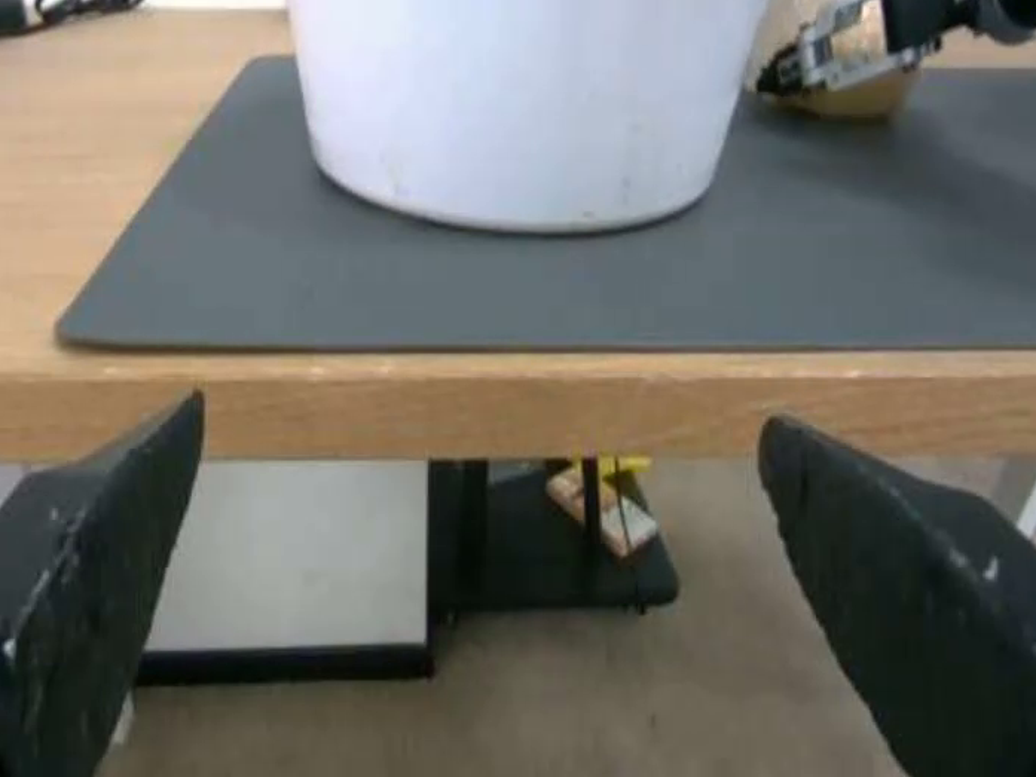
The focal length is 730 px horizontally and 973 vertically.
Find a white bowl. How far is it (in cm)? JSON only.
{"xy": [525, 67], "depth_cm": 26.5}
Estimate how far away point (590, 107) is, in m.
0.28
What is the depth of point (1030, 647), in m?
0.07
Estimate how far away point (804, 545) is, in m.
0.11
